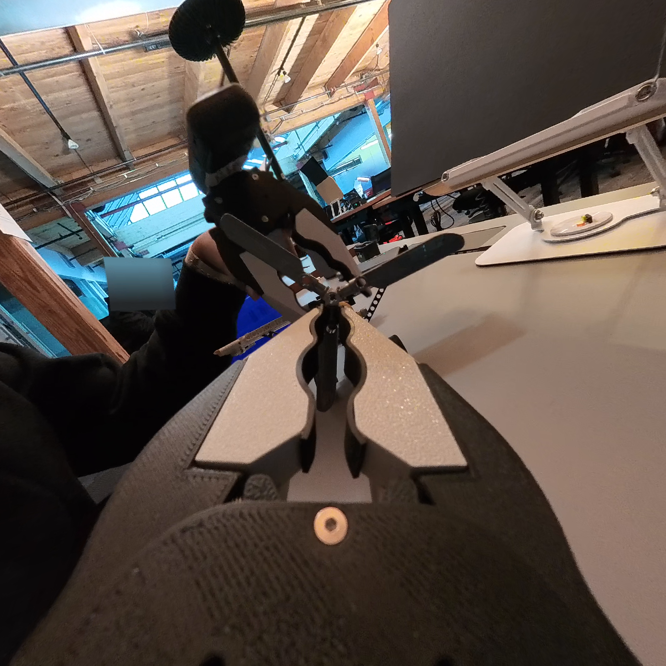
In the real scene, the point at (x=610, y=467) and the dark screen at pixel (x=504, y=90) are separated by 379 mm, point to point.
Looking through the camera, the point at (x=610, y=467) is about 144 mm away.
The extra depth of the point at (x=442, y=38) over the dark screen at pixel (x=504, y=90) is 56 mm.
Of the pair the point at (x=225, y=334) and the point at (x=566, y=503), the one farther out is the point at (x=225, y=334).
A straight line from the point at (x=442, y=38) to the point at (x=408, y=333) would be 389 mm long.
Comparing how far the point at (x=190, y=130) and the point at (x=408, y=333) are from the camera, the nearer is the point at (x=190, y=130).
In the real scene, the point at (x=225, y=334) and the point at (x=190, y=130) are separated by 238 mm, point to point.
